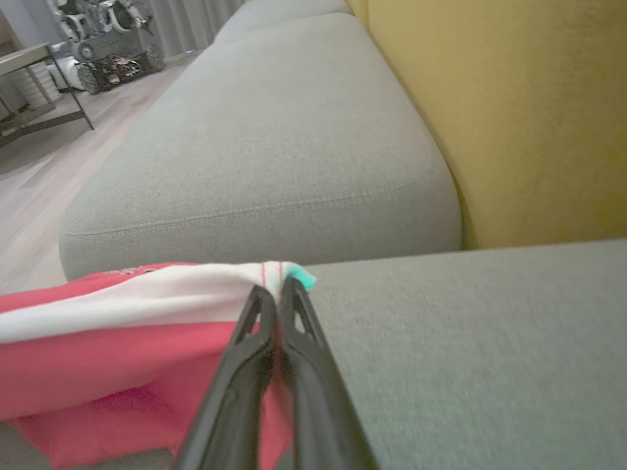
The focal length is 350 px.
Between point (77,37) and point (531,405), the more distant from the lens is point (77,37).
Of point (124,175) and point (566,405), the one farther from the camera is point (124,175).
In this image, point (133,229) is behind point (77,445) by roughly 27.1 cm.
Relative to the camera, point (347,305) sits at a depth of 23.4 cm.
